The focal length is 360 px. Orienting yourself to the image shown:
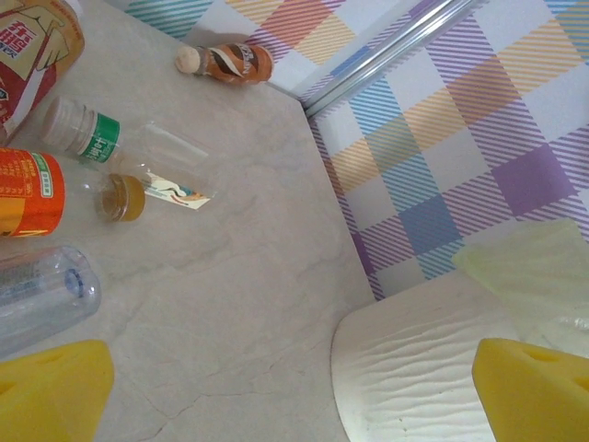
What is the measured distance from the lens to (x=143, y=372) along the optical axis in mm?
284

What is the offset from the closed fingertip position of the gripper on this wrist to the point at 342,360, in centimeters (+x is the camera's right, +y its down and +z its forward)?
(6.7, 14.0, 36.3)

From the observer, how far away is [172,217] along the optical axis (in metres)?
0.373

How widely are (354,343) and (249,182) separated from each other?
254mm

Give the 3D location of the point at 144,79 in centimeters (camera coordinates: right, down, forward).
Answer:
(-17.2, -16.9, 42.5)

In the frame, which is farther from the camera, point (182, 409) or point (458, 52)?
point (458, 52)

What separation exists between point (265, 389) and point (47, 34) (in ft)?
1.195

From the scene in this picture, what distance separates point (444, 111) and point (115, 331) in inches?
24.72

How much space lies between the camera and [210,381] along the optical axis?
32.5 cm

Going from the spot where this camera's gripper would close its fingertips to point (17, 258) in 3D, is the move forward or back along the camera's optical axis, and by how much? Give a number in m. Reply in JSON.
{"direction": "forward", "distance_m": 0.128}

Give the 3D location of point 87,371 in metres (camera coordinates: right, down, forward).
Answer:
(-0.046, 0.034, 0.082)

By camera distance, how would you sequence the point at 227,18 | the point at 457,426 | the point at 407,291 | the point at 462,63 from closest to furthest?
1. the point at 457,426
2. the point at 407,291
3. the point at 227,18
4. the point at 462,63

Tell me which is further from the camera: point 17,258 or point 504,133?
point 504,133

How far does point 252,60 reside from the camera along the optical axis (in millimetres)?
537

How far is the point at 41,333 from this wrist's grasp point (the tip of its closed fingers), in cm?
20.8

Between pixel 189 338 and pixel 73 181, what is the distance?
0.169m

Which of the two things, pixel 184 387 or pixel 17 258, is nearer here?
pixel 17 258

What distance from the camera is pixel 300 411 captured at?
0.394m

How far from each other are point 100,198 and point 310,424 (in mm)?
318

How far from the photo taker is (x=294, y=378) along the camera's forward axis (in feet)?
1.335

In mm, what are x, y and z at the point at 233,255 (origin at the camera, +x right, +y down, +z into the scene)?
(-64, 38, 417)

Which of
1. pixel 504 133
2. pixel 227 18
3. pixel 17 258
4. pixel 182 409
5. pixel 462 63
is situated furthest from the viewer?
pixel 462 63

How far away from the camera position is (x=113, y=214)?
297mm

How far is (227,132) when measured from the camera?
1.681ft

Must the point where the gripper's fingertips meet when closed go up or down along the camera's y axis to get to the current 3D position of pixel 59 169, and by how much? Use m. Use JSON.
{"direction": "up", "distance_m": 0.070}

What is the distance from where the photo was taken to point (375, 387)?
411mm

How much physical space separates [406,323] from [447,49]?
0.513 m
